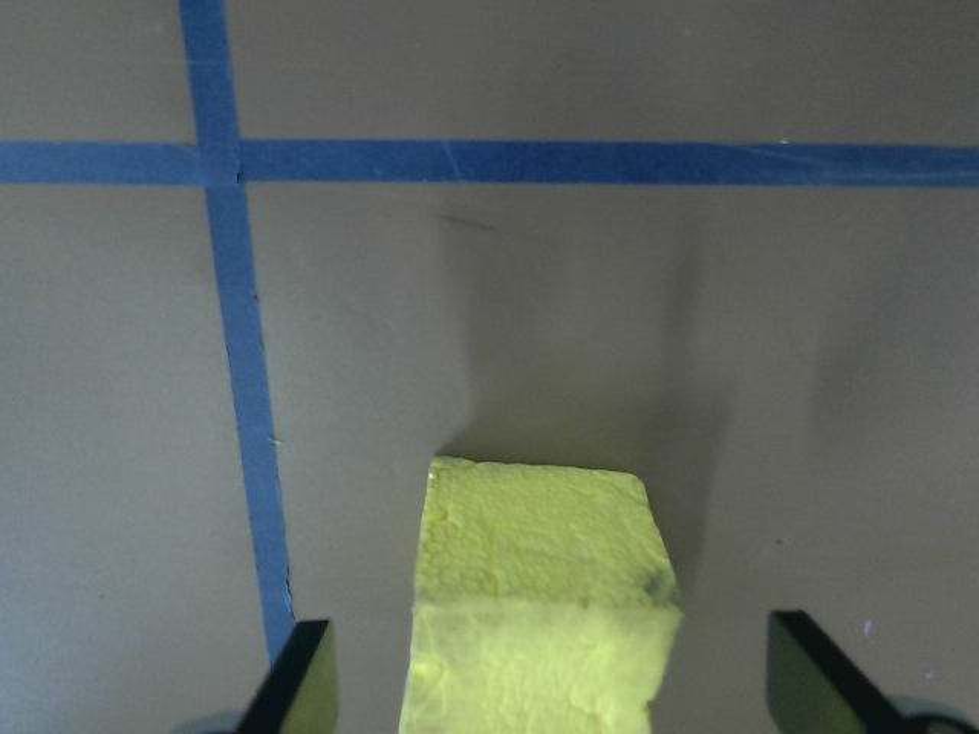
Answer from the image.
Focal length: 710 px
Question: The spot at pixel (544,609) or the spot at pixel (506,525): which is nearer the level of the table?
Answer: the spot at pixel (506,525)

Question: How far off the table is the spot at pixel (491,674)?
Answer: 58 millimeters

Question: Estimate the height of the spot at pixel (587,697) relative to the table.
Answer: 58 millimeters

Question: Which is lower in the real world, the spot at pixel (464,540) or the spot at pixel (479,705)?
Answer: the spot at pixel (464,540)

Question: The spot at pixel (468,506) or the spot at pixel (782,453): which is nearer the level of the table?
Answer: the spot at pixel (782,453)

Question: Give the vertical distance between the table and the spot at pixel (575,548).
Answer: 37 millimeters

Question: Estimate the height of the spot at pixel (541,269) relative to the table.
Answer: 0 millimeters

